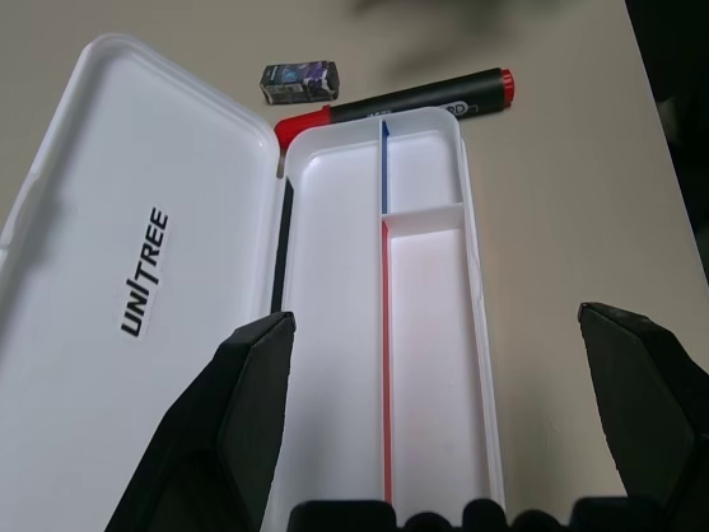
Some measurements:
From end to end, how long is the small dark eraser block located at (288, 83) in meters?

Approximately 0.043 meters

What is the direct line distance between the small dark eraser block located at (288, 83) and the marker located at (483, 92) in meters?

Approximately 0.108 meters

